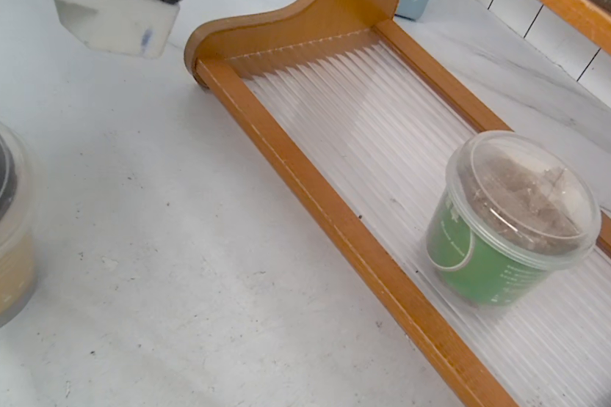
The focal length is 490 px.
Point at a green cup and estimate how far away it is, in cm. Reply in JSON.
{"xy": [517, 221], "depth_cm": 23.0}
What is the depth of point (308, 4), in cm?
35.9
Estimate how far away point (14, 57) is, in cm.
32.4
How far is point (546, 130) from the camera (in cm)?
44.3
